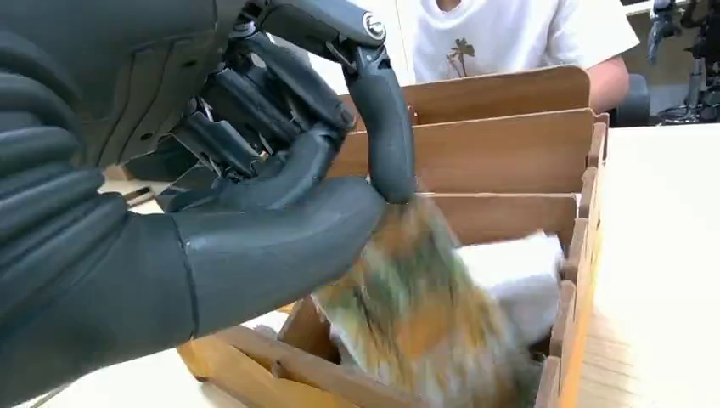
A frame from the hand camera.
Q: Find how much deeper the spot at (x=637, y=269) is than the box at (x=502, y=153) in this image. Use a full sentence.
A: From the camera, the spot at (x=637, y=269) is more distant than the box at (x=502, y=153) by 53 millimetres.
Q: Checking: how far is the spot at (x=531, y=226) from my camera right now? Use a full sentence.
A: In camera coordinates, the spot at (x=531, y=226) has a depth of 151 millimetres.
Q: i need the depth for the spot at (x=672, y=93)
Use a full sentence.
A: In camera coordinates, the spot at (x=672, y=93) has a depth of 2263 millimetres.
Q: Which has the larger distance to the camera, the spot at (x=209, y=379) or the spot at (x=592, y=131)? Use a full sentence.
A: In this photo, of the spot at (x=209, y=379) and the spot at (x=592, y=131), the more distant one is the spot at (x=209, y=379).
Q: How far apart are the box at (x=502, y=153) and the spot at (x=315, y=388) in real space, point to point? Use a full sentence.
A: Measured in 3D, the distance from the box at (x=502, y=153) to the spot at (x=315, y=388) is 142 millimetres.
Q: Guess how far the spot at (x=441, y=201) is from the lens. Use a full sentence.
A: The depth of the spot at (x=441, y=201) is 167 millimetres.
Q: Camera-to-spot at (x=315, y=388) range? Use a full sentence.
A: The photo places the spot at (x=315, y=388) at a depth of 146 millimetres.
